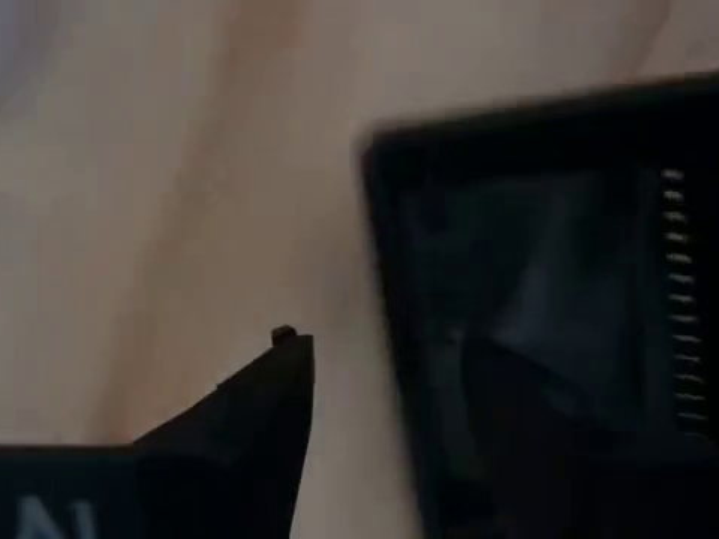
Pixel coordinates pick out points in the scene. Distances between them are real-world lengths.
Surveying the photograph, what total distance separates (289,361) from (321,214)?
97 mm

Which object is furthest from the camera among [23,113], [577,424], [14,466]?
[23,113]

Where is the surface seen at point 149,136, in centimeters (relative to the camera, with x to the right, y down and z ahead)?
(-7.4, -4.7, 16.9)

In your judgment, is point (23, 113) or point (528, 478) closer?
point (528, 478)

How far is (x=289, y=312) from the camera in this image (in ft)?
0.591

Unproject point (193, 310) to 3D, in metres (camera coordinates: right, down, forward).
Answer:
(-0.061, 0.015, 0.177)

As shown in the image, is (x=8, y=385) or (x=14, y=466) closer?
(x=14, y=466)

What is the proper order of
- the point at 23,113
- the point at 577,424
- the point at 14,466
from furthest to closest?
the point at 23,113 → the point at 577,424 → the point at 14,466

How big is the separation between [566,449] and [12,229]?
0.617 ft

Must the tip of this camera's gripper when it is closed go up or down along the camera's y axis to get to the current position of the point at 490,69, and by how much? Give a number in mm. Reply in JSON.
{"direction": "up", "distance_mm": 91}

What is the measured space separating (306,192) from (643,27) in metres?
0.135

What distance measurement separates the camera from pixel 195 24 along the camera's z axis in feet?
0.542

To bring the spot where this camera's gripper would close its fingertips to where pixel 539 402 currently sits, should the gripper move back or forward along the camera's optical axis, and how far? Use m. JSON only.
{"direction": "back", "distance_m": 0.037}

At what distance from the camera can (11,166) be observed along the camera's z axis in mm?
167

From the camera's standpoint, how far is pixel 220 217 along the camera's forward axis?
0.174 metres

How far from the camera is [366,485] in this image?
19.1cm

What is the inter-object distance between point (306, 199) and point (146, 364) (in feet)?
0.281

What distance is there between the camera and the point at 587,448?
0.061 metres

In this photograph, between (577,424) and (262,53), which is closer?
(577,424)

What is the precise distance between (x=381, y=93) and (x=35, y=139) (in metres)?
0.122

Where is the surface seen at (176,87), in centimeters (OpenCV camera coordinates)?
(-6.4, -6.3, 16.7)

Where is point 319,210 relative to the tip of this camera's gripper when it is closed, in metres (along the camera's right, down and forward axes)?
(-0.023, -0.042, 0.066)

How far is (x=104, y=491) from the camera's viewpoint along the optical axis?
3.3cm

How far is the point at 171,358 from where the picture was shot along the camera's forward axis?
179 millimetres

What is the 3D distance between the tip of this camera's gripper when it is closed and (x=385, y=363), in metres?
0.077

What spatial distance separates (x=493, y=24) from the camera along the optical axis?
0.172 metres

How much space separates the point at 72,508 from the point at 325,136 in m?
0.154
